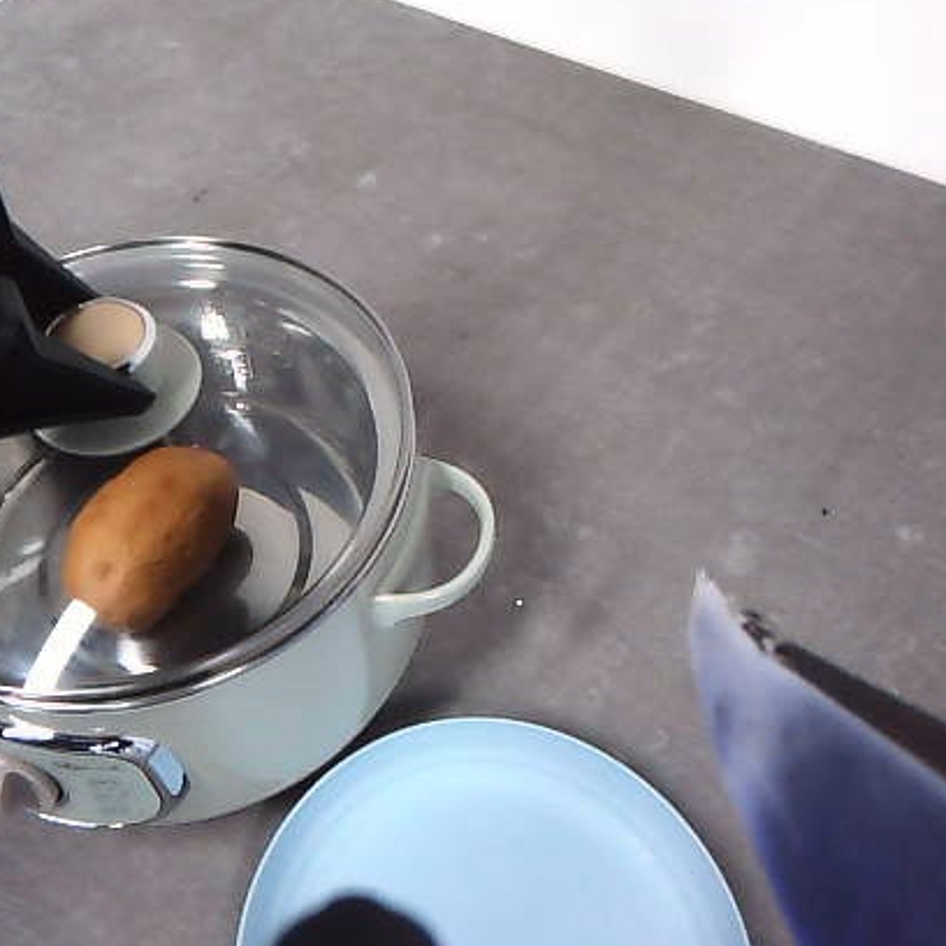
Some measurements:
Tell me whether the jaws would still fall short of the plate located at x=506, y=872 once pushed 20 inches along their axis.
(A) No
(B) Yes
A
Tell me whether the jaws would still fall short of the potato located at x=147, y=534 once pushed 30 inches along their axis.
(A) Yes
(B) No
B
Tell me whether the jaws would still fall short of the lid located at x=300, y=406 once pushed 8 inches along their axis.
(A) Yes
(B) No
A
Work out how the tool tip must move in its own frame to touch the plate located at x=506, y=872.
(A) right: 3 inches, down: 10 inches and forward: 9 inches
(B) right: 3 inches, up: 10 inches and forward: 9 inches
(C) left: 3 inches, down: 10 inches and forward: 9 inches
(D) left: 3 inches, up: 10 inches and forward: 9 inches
A
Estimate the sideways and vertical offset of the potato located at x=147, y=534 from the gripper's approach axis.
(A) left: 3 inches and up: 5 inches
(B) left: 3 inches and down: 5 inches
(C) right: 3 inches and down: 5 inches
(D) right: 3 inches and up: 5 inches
B
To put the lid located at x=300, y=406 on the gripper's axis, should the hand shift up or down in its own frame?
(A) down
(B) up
A
